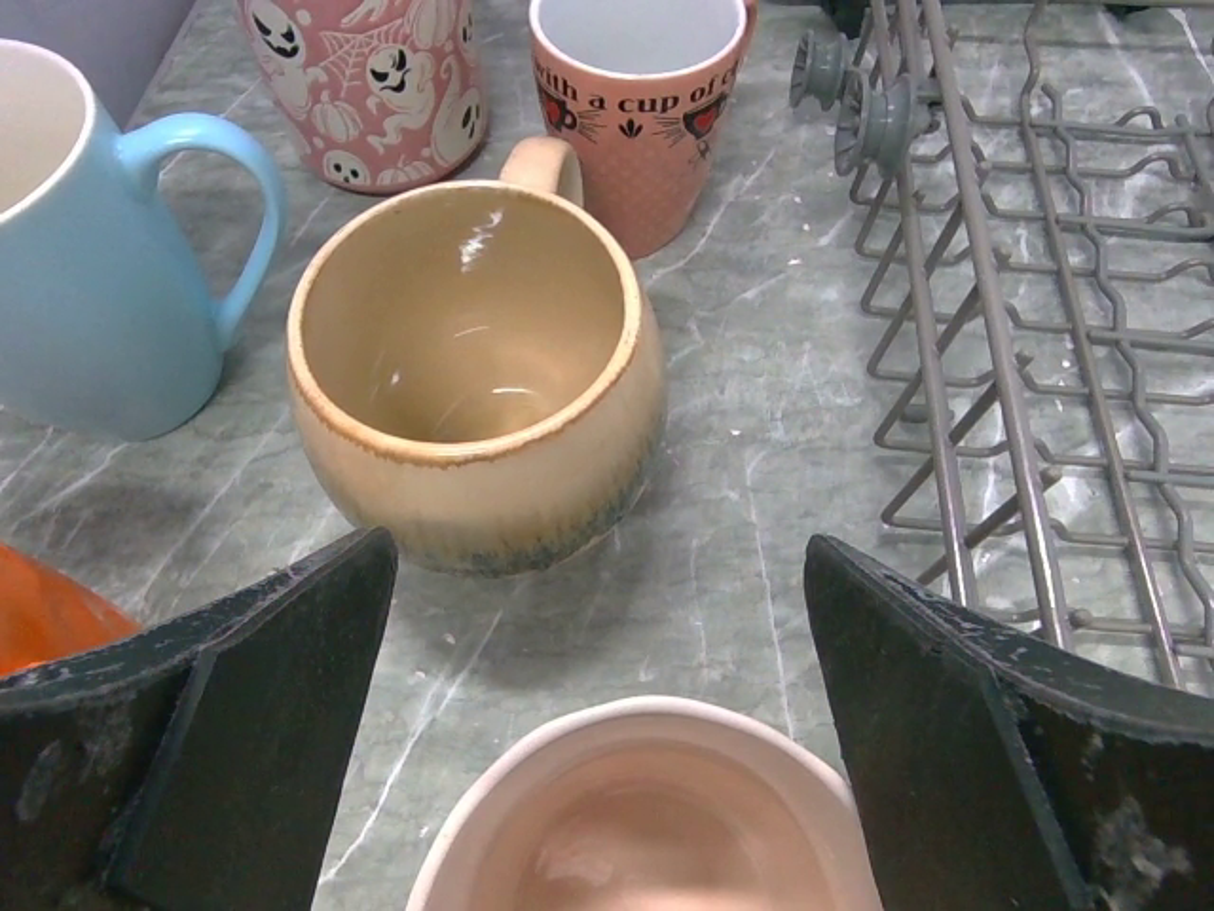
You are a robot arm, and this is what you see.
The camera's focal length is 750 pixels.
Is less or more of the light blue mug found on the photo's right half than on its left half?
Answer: less
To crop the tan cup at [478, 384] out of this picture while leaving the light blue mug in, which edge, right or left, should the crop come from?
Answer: right
